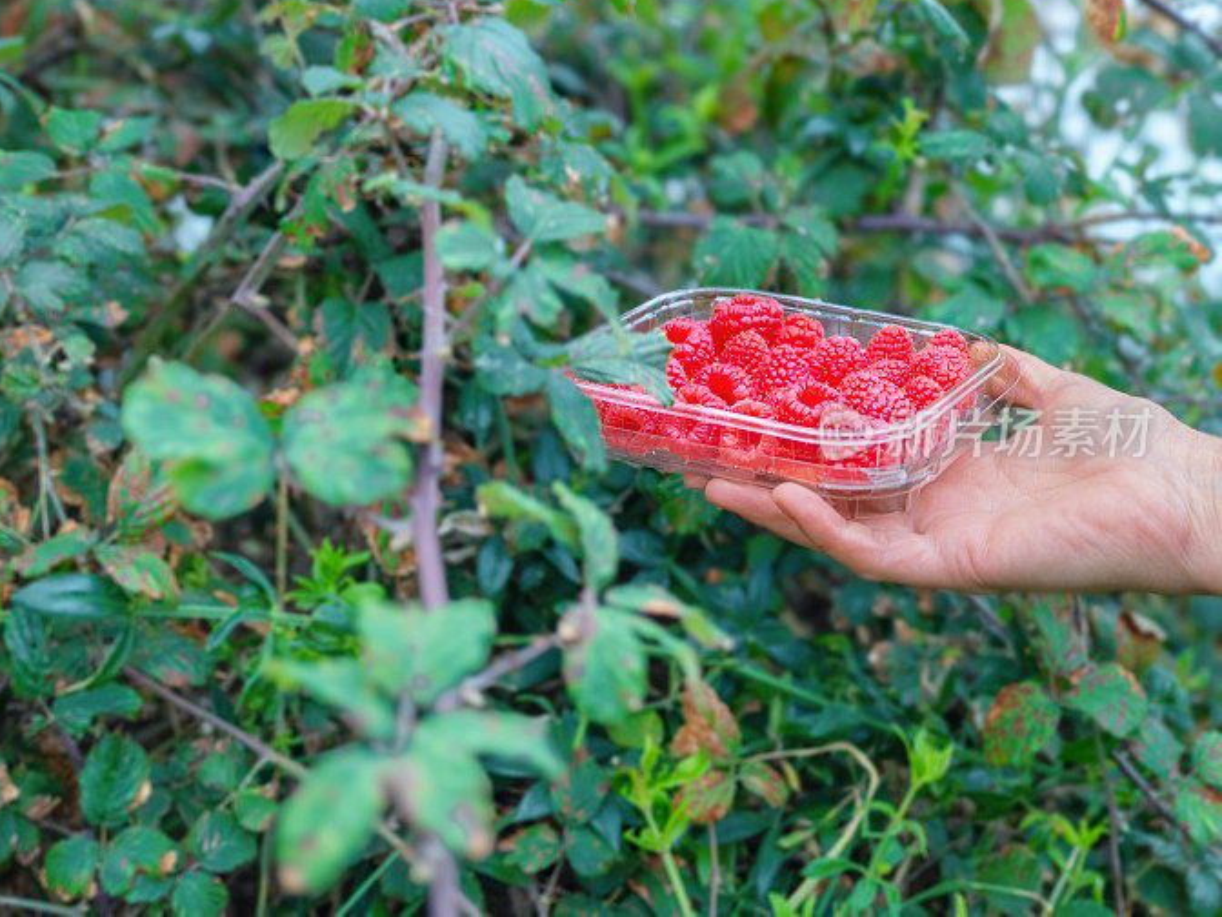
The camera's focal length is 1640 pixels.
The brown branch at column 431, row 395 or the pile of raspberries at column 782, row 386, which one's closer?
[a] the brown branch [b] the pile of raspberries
a
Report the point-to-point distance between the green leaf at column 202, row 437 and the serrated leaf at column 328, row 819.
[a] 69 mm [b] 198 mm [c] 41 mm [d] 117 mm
d
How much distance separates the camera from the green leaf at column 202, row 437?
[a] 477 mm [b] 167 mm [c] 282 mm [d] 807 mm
a
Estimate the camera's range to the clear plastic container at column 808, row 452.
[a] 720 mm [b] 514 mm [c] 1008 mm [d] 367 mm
a
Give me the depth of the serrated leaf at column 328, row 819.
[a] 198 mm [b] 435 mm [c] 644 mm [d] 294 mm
b
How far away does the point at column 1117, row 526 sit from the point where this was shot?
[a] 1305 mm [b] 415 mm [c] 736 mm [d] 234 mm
c
